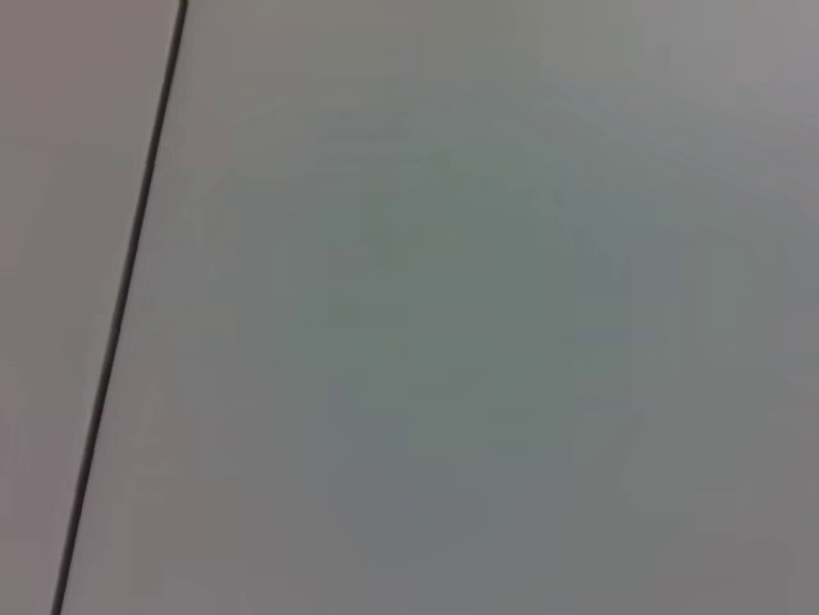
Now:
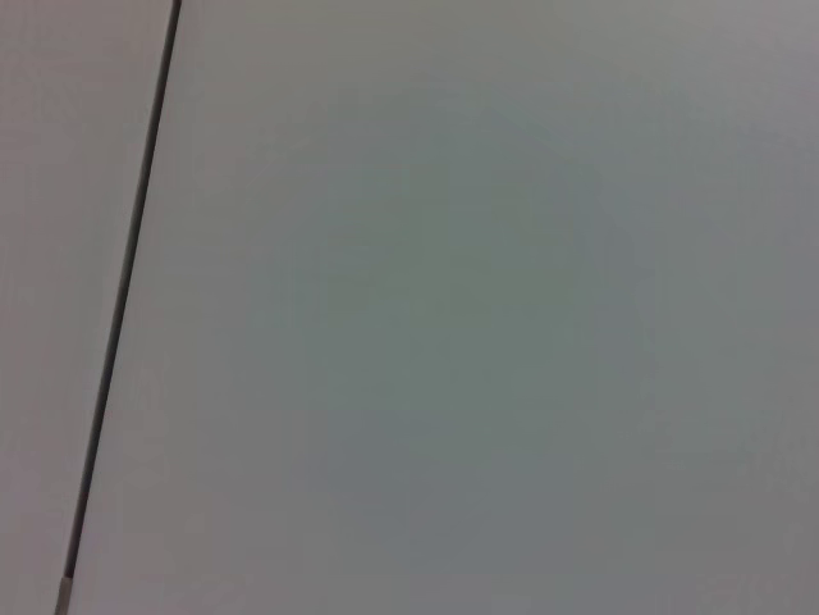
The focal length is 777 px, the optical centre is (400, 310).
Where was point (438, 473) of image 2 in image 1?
[432, 572]
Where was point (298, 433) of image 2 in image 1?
[288, 531]
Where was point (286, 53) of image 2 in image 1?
[280, 147]
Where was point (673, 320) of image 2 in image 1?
[668, 412]
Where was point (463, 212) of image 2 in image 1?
[456, 303]
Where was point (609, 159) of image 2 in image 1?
[600, 251]
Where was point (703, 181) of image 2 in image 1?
[693, 272]
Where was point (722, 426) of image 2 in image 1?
[720, 519]
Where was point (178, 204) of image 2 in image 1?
[170, 296]
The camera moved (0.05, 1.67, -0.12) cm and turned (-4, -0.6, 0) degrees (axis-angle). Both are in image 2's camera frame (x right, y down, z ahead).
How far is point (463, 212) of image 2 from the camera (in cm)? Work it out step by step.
Match in image 1: (456, 303)
Lens distortion: small
Corrected for the turn = (456, 303) rotated by (4, 0.6, 0) degrees = (464, 249)
Shift in y = 249 - 212 = 37 px
Pixels from centre = 249 - 310 = -61 px
Depth = (focal length · move down - pixels from centre · move ahead) / shift = (777 · 1.67 - (-61) · (-0.12)) / 37 = (1297.59 - 7.32) / 37 = 1290.27 / 37 = 34.9 cm
